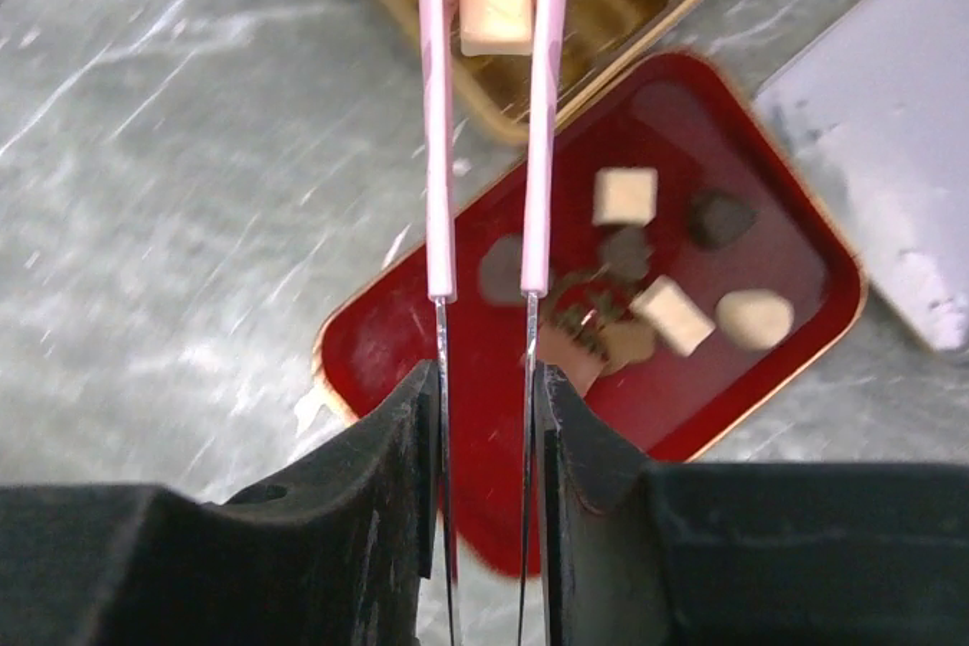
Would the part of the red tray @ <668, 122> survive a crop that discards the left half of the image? yes
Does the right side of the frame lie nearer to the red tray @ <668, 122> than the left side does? yes
